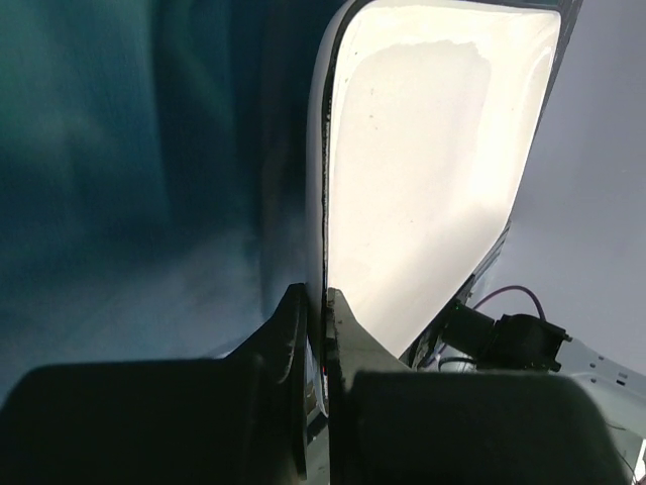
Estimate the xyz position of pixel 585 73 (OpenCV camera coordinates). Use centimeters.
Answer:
(40.9, -27.0, 60.8)

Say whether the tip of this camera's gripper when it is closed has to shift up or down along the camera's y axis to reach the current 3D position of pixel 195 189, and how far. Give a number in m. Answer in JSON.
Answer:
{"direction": "up", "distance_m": 0.040}

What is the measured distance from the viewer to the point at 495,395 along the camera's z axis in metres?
0.033

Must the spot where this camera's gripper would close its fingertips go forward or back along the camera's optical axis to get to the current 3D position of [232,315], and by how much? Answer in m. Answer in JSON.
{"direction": "forward", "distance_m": 0.040}

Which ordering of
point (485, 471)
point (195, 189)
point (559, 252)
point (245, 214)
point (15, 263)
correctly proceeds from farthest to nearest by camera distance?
1. point (559, 252)
2. point (245, 214)
3. point (195, 189)
4. point (15, 263)
5. point (485, 471)

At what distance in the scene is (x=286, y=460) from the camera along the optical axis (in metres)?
0.068

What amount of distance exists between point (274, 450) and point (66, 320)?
0.102 m

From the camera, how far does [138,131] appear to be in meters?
0.119

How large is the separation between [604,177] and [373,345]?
73.9cm

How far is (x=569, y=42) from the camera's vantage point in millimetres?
604

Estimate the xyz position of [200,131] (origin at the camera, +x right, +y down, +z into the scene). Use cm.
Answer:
(-4.3, -4.0, 13.7)

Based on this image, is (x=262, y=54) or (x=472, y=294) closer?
(x=262, y=54)

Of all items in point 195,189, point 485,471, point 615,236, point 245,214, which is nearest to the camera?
point 485,471

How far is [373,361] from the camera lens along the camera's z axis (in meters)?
0.080

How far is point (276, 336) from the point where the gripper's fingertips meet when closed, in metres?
0.056

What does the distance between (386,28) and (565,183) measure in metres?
0.691

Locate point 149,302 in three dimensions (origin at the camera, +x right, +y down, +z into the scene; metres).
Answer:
(-0.066, 0.021, 0.148)

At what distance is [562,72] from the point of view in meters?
0.622

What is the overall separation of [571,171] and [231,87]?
2.340ft

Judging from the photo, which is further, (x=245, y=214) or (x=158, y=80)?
(x=245, y=214)

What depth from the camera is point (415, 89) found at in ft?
0.531

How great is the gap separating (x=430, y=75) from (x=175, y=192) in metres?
0.116

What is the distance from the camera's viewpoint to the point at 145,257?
0.138 m

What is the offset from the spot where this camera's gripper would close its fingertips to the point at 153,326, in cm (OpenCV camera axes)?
(-6.5, 1.2, 0.4)

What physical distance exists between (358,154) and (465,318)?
1.476ft

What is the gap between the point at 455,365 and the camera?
58.5 centimetres

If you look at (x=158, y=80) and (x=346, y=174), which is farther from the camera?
(x=346, y=174)
